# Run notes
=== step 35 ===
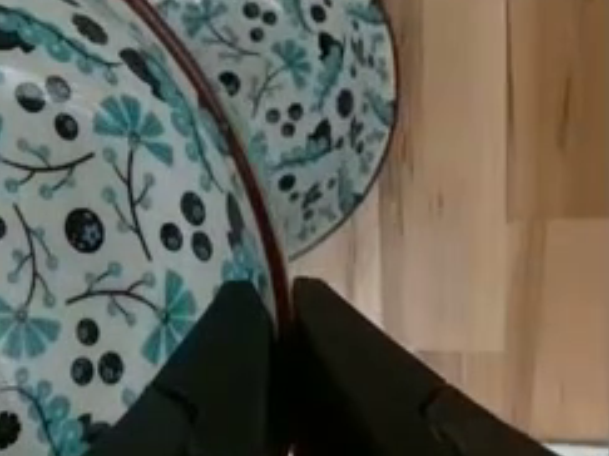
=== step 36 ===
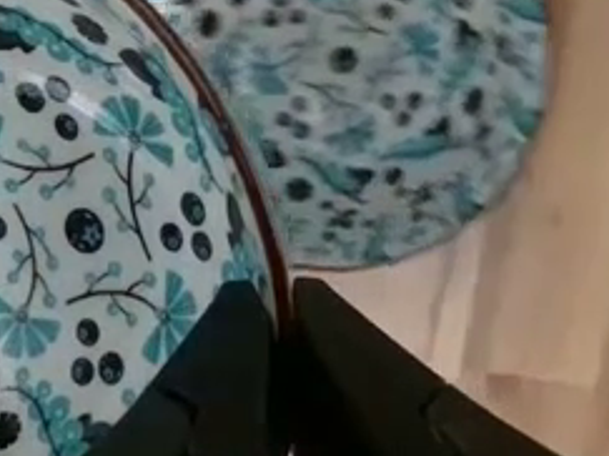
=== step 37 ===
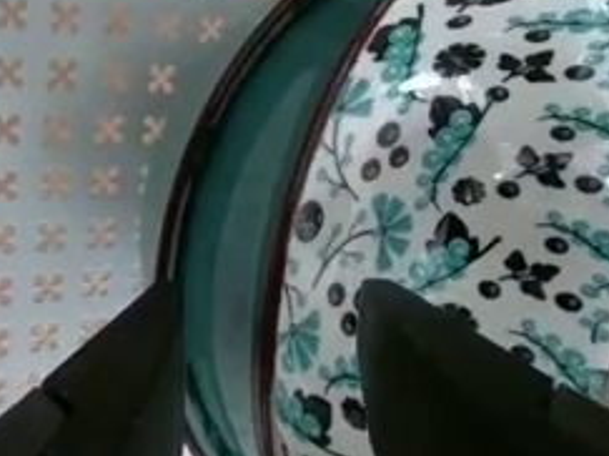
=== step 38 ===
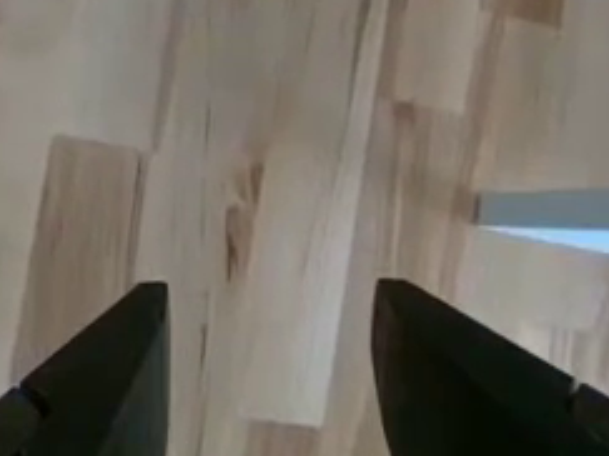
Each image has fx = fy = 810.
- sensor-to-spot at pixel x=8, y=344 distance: 30.8cm
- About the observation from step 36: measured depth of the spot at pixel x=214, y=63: 27.3cm
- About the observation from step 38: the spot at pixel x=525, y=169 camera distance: 38.7cm
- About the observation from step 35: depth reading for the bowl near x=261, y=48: 28.9cm
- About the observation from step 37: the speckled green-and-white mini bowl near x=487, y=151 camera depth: 19.3cm
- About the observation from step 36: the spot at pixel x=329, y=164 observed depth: 27.5cm
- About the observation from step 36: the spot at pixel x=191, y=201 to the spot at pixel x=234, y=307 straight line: 4.3cm
